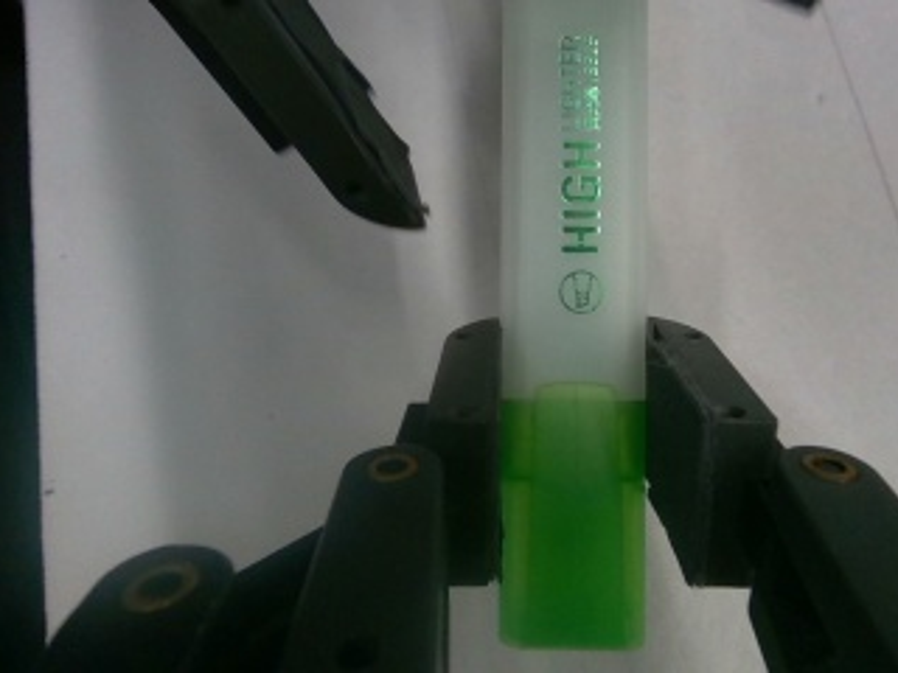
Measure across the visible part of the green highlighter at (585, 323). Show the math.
Actual size ≈ 1.9 cm
Opposite edges: (505, 323), (645, 324)
Size in the image = √((645 − 505)² + (324 − 323)²) = 140 px
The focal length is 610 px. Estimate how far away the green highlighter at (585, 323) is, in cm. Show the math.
Distance from the camera = focal length × actual size / size in the image = 610 × 1.9 / 140 = 8.3 cm
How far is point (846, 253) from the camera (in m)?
0.138
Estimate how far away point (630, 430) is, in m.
0.084
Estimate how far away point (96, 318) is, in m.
0.140
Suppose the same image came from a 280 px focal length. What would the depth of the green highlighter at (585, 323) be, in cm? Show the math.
Distance from the camera = focal length × actual size / size in the image = 280 × 1.9 / 140 = 3.8 cm
